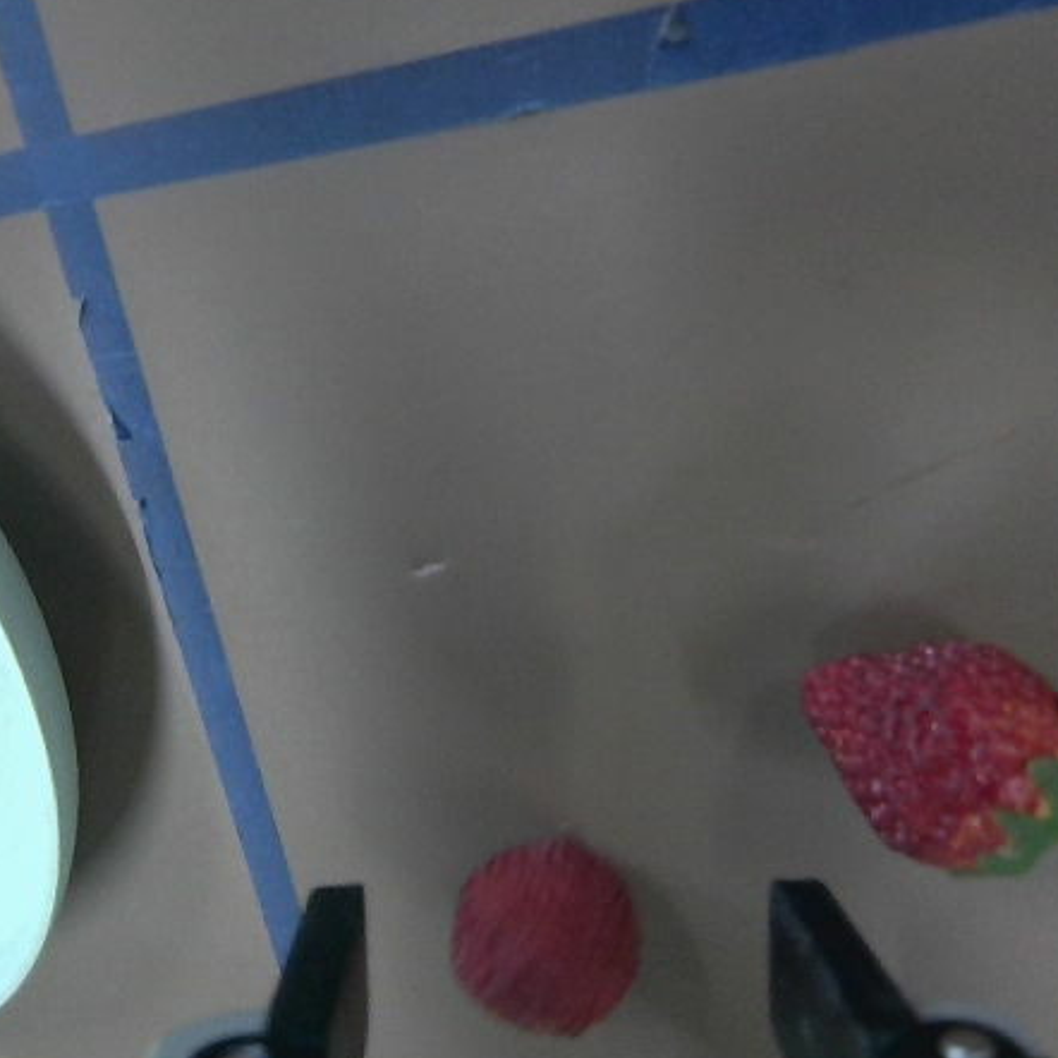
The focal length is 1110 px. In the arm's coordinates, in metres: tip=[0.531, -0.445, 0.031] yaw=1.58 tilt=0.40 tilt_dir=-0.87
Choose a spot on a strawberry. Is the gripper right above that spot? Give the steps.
Strawberry: pixel (953, 748)
Going straight down, the gripper lands at: (619, 802)
Offset right in the picture: about 0.049 m
Offset up in the picture: about 0.035 m
Picture right, in the arm's axes = (cos(yaw), sin(yaw)) = (cos(1.58), sin(1.58)) = (-0.009, 1.000)
Picture up, in the arm's axes = (-sin(yaw), cos(yaw)) = (-1.000, -0.009)
Move = offset right * picture right + offset up * picture up = 0.049 * (-0.009, 1.000) + 0.035 * (-1.000, -0.009) = (-0.035, 0.049) m
New position = tip + move = (0.531, -0.445) + (-0.035, 0.049) = (0.496, -0.396) m
Distance to move = sqrt((-0.035)^2 + 0.049^2) = 0.060 m
Lined up (within 0.02 m)? 0.060 >= 0.02, so no
